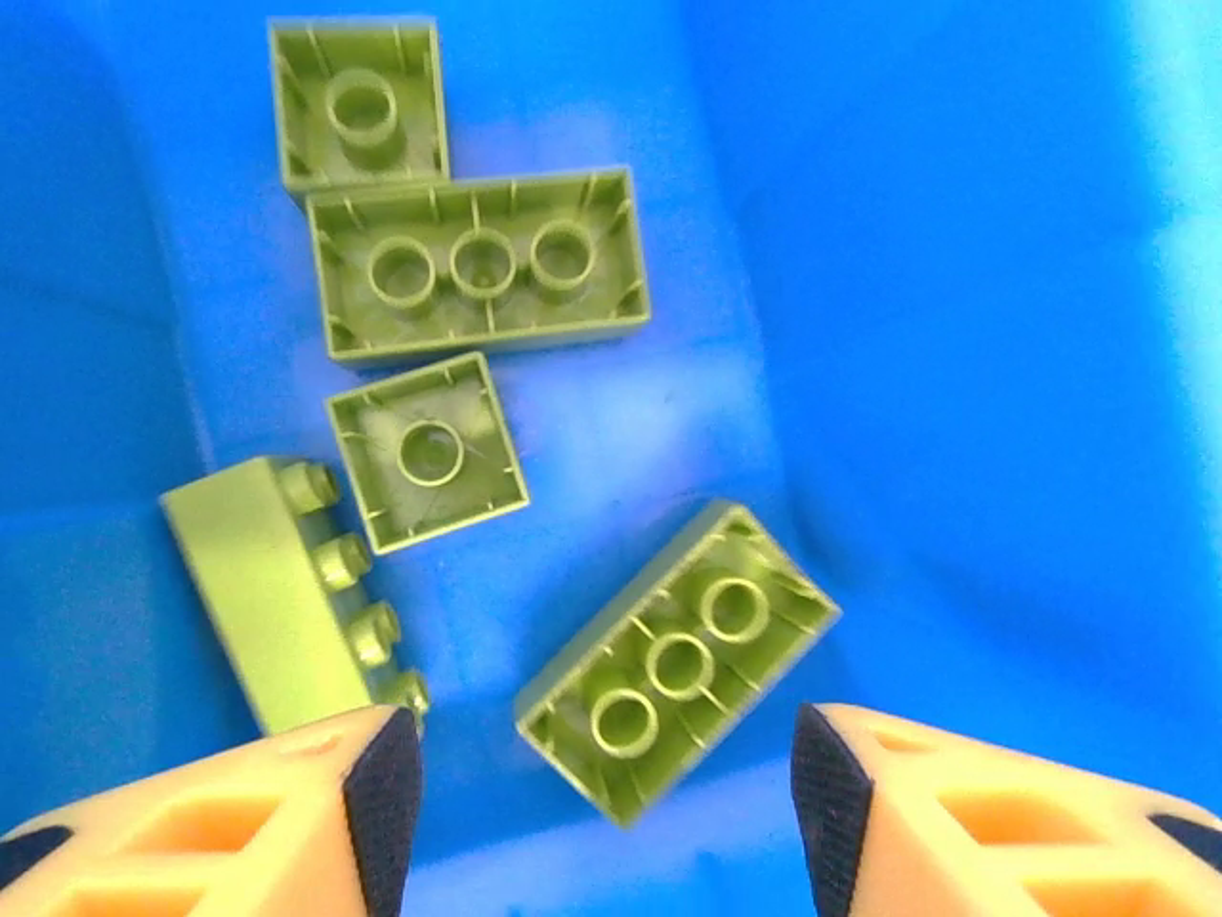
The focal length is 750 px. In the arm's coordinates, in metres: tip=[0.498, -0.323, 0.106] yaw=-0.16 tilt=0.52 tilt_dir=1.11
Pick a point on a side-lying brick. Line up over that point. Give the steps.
Side-lying brick: pixel (287, 583)
Where the gripper would land: (548, 635)
Error right in the picture ≈ -0.048 m
Error up in the picture ≈ 0.017 m
Picture right, in the arm's axes = (cos(yaw), sin(yaw)) = (cos(-0.16), sin(-0.16)) = (0.987, -0.159)
Picture up, in the arm's axes = (-sin(yaw), cos(yaw)) = (0.159, 0.987)
Move = error right * picture right + error up * picture up = -0.048 * (0.987, -0.159) + 0.017 * (0.159, 0.987) = (-0.045, 0.024) m
New position = tip + move = (0.498, -0.323) + (-0.045, 0.024) = (0.453, -0.299) m
Length of the move = sqrt((-0.045)^2 + 0.024^2) = 0.051 m
Lined up before moving (within 0.02 m)? 0.051 >= 0.02, so no
